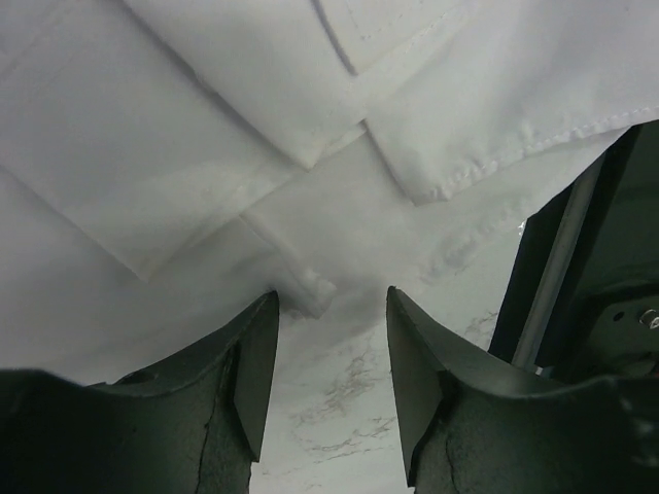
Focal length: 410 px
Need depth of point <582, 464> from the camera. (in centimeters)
3.7
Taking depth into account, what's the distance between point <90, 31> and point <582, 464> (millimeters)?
124
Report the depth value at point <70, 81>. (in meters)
0.100
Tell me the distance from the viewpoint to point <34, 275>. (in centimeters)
12.4
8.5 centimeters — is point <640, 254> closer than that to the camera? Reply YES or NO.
NO
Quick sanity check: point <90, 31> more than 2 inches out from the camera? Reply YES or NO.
YES
